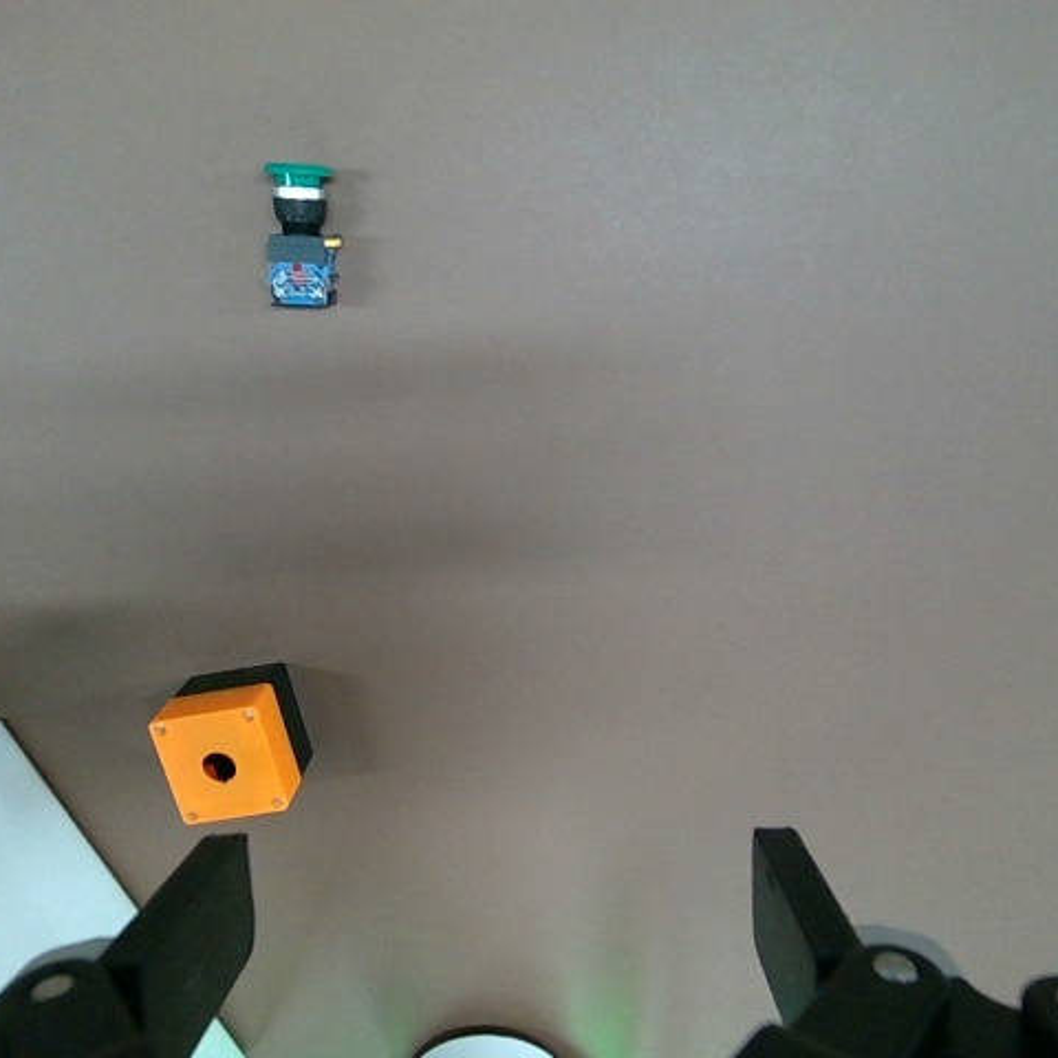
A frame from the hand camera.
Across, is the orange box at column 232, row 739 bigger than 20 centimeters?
no

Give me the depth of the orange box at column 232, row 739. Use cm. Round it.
The camera is 54 centimeters from the orange box at column 232, row 739.

